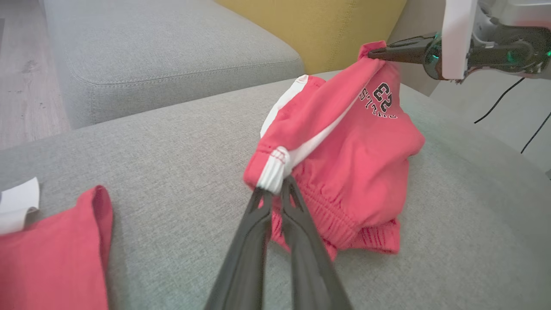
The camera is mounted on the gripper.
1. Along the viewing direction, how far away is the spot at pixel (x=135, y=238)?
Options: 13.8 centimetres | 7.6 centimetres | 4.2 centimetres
13.8 centimetres
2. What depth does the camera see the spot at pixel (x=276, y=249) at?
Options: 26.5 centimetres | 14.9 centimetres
14.9 centimetres
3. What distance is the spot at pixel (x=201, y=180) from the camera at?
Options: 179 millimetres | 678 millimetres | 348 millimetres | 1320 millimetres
179 millimetres
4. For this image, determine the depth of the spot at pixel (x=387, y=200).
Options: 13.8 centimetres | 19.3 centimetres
13.8 centimetres
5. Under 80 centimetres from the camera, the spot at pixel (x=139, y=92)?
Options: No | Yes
Yes
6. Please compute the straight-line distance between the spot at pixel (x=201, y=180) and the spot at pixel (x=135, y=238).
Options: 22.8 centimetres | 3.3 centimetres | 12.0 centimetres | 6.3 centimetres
6.3 centimetres
